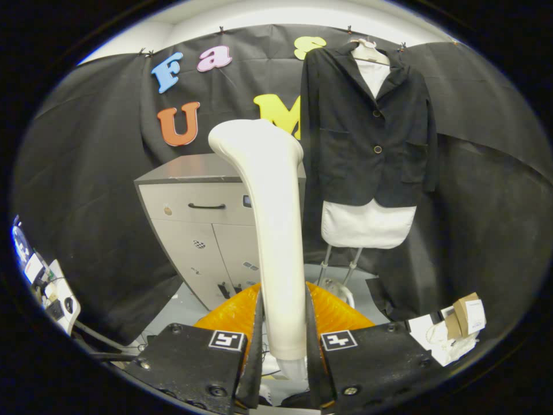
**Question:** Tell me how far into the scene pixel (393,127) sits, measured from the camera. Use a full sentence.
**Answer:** The estimated depth of pixel (393,127) from the camera is 417mm.

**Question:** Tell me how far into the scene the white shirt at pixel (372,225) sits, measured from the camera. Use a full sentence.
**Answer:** The estimated depth of the white shirt at pixel (372,225) from the camera is 562mm.

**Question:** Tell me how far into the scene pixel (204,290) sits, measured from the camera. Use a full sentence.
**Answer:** The estimated depth of pixel (204,290) from the camera is 754mm.

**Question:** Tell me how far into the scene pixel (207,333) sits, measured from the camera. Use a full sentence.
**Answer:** The estimated depth of pixel (207,333) from the camera is 63mm.

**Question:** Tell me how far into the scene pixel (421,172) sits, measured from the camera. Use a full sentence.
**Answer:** The estimated depth of pixel (421,172) from the camera is 459mm.

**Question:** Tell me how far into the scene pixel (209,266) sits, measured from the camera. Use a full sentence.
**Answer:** The estimated depth of pixel (209,266) from the camera is 652mm.

